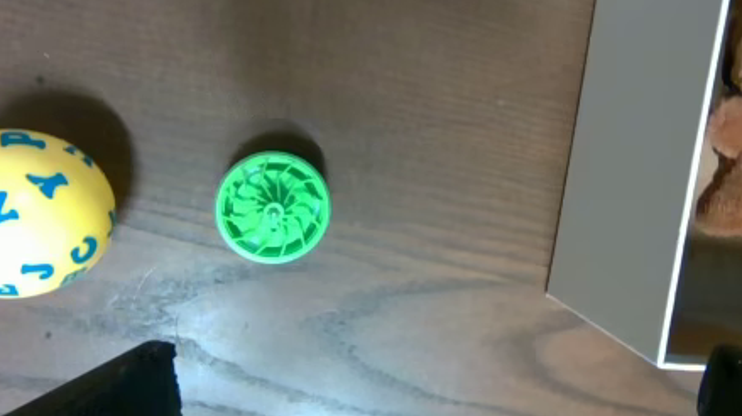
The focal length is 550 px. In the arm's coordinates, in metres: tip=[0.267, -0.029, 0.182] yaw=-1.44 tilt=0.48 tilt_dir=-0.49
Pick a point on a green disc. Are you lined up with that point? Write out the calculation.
Green disc: at (271, 207)
Spot straight below the gripper: (324, 226)
Error right in the picture ≈ -0.024 m
Error up in the picture ≈ 0.009 m
Picture right, in the arm's axes = (cos(yaw), sin(yaw)) = (cos(-1.44), sin(-1.44)) = (0.130, -0.991)
Picture up, in the arm's axes = (-sin(yaw), cos(yaw)) = (0.991, 0.130)
Move = error right × picture right + error up × picture up = -0.024 × (0.130, -0.991) + 0.009 × (0.991, 0.130) = (0.006, 0.025) m
Target = tip + move = (0.267, -0.029) + (0.006, 0.025) = (0.273, -0.004) m
Distance to move = √(0.006² + 0.025²) = 0.026 m
Lined up (within 0.02 m)? 0.026 ≥ 0.02, so no
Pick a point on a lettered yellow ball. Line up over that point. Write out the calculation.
Lettered yellow ball: at (9, 215)
Spot straight below the gripper: (324, 226)
Error right in the picture ≈ -0.112 m
Error up in the picture ≈ 0.013 m
Picture right, in the arm's axes = (cos(yaw), sin(yaw)) = (cos(-1.44), sin(-1.44)) = (0.130, -0.991)
Picture up, in the arm's axes = (-sin(yaw), cos(yaw)) = (0.991, 0.130)
Move = error right × picture right + error up × picture up = -0.112 × (0.130, -0.991) + 0.013 × (0.991, 0.130) = (-0.002, 0.113) m
Target = tip + move = (0.267, -0.029) + (-0.002, 0.113) = (0.265, 0.084) m
Distance to move = √((-0.002)² + 0.113²) = 0.113 m
Lined up already (within 0.02 m)? 0.113 ≥ 0.02, so no
